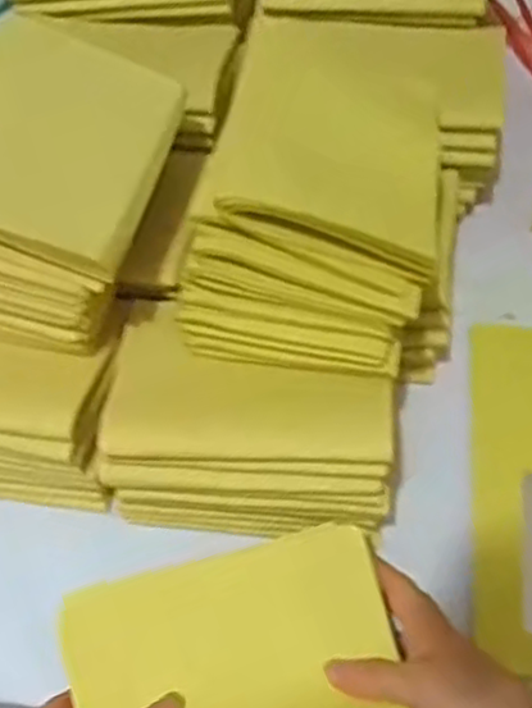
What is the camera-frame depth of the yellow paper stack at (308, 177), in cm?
48.3
